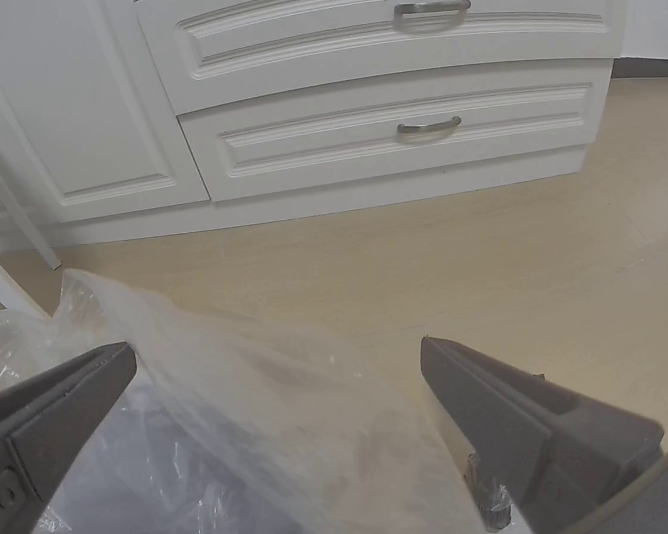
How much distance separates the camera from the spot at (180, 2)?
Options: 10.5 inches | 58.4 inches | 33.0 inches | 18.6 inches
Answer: 10.5 inches
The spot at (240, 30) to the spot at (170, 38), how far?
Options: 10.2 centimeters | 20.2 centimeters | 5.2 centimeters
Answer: 10.2 centimeters
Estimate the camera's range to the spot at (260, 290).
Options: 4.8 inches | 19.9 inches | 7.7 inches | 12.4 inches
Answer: 19.9 inches
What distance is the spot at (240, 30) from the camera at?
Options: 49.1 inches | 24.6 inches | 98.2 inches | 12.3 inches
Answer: 12.3 inches
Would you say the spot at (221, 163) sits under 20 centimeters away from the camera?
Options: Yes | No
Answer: No
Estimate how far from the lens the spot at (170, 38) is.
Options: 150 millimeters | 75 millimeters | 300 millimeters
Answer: 300 millimeters
